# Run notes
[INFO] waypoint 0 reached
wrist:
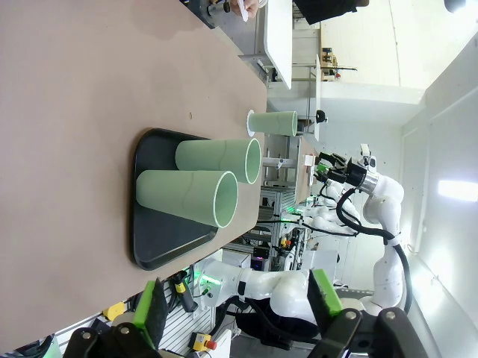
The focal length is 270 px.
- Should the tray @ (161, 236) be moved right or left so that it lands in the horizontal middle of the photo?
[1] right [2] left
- [1]
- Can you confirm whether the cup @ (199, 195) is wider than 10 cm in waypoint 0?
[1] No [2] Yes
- [1]
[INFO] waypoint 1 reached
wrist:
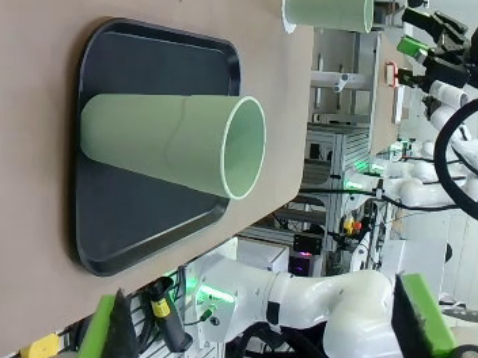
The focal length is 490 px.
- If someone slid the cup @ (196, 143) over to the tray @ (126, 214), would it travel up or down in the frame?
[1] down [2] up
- [1]
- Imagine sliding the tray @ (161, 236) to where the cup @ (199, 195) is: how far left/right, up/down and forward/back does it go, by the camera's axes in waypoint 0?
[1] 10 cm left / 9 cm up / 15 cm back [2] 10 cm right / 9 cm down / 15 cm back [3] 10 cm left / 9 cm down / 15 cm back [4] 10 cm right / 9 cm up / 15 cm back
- [4]
